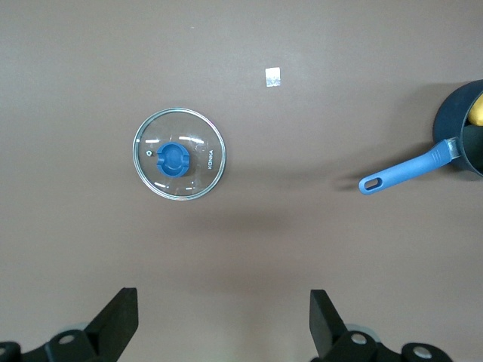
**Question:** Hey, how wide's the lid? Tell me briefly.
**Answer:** Probably around 16.9 centimeters.

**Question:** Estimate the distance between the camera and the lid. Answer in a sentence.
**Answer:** I'd estimate 48.8 centimeters.

